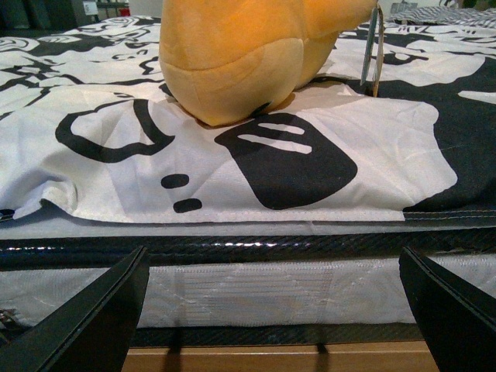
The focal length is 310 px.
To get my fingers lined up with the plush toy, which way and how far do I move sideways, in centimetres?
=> 1.5 to the left
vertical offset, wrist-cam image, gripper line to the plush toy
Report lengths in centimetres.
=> 4.7 up
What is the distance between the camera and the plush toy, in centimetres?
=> 18.3
